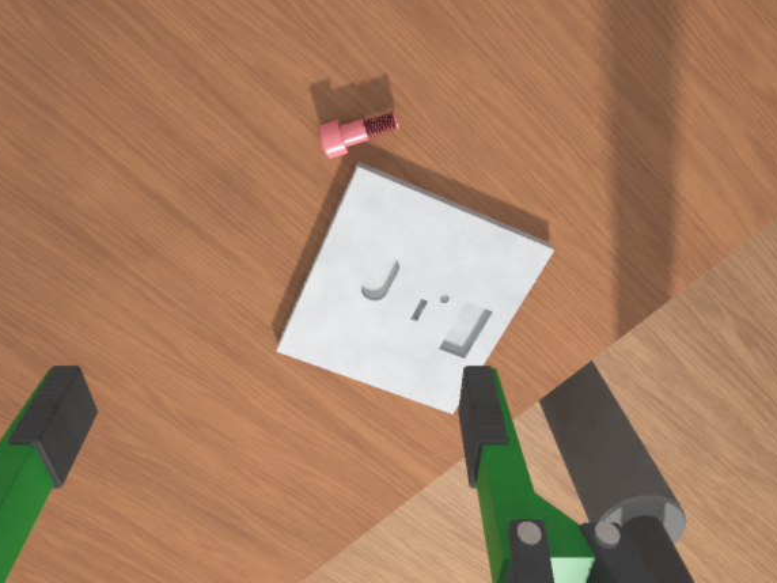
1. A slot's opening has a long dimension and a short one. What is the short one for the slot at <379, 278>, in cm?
2.2 cm
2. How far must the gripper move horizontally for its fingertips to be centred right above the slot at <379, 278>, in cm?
12.0 cm
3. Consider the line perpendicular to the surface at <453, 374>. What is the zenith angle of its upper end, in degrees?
0 deg
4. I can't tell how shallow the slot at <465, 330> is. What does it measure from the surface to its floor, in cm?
0.6 cm
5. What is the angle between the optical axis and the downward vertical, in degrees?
28 deg
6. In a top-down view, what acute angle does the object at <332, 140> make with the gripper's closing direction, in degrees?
18 deg
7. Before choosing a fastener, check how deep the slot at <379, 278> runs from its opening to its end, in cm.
0.6 cm
